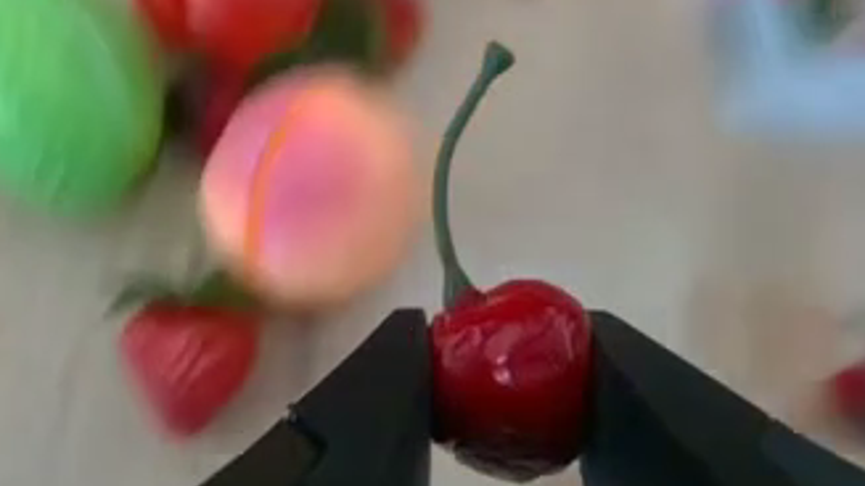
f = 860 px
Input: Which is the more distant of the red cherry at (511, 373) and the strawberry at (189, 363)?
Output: The strawberry.
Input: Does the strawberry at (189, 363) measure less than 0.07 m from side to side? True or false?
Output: True.
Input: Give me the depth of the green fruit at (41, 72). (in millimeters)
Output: It's roughly 192 mm from the lens.
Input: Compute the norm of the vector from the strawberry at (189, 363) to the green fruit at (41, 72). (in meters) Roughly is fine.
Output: The distance is about 0.07 m.
